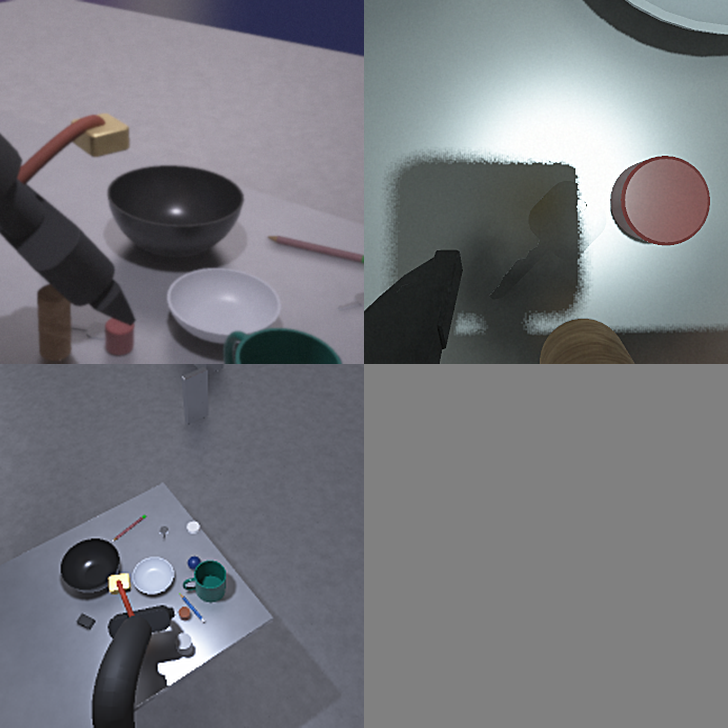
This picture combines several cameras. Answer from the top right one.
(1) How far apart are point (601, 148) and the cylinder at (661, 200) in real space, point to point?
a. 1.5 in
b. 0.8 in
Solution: a. 1.5 in
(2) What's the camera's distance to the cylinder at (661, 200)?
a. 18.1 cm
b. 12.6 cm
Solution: a. 18.1 cm
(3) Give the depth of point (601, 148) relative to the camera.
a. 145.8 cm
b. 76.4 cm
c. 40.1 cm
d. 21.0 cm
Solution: d. 21.0 cm
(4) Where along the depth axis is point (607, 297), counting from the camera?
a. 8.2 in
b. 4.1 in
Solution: a. 8.2 in
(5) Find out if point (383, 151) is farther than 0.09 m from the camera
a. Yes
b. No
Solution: a. Yes
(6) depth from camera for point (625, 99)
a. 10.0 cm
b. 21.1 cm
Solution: b. 21.1 cm
